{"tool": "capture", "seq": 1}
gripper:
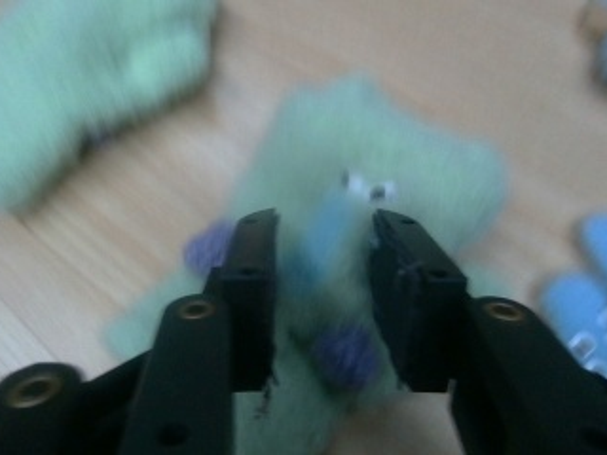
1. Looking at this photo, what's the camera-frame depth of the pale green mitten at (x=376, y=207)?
3.7 inches
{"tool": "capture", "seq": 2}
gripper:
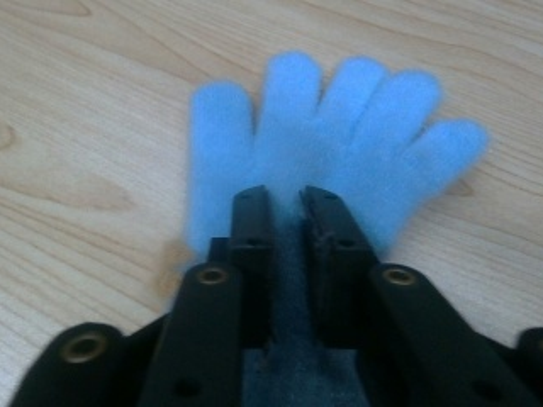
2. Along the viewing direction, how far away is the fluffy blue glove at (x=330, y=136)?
4.4 inches
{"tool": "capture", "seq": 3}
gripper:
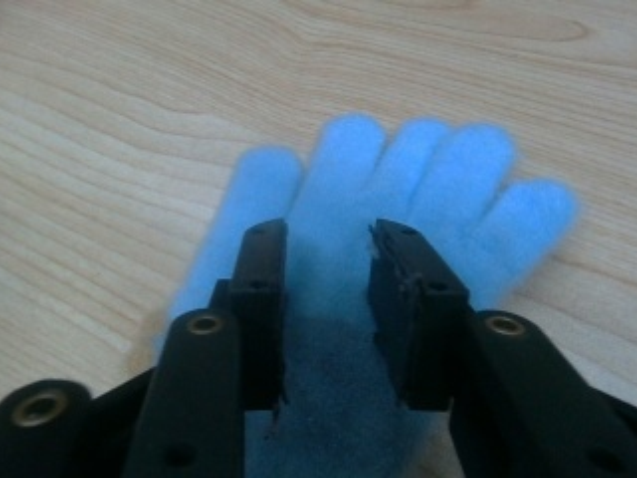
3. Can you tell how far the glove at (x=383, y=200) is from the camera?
4.1 inches
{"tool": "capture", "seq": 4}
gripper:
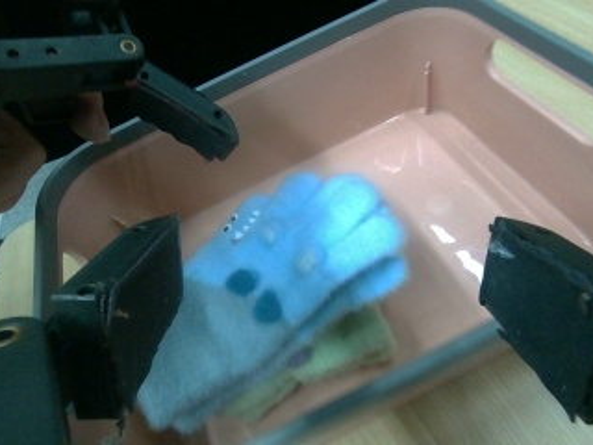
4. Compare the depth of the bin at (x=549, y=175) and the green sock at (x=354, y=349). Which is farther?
the bin
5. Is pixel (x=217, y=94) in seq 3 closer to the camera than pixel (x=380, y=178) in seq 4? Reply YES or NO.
YES
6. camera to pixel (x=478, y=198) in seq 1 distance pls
4.1 inches
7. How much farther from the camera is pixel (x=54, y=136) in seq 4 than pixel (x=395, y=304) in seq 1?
2.7 inches
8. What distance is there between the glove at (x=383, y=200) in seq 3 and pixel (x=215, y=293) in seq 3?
1.8 inches
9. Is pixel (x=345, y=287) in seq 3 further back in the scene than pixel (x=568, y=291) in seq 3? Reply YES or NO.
NO
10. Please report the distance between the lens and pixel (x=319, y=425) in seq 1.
3.4 inches
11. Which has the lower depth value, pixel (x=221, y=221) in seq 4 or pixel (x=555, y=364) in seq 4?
pixel (x=555, y=364) in seq 4
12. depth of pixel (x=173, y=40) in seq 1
5.3 inches
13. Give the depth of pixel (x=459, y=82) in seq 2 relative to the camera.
5.7 inches
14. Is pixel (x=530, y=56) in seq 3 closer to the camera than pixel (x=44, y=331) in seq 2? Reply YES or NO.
NO
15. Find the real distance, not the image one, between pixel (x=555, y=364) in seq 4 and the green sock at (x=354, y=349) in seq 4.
4.5 inches
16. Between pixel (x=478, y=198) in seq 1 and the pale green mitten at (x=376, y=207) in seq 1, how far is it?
1.1 inches
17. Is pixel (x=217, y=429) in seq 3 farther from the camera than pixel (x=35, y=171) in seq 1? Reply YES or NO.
NO
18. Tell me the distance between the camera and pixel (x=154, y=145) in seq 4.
9.7 inches
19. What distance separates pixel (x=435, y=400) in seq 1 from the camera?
4.5 inches
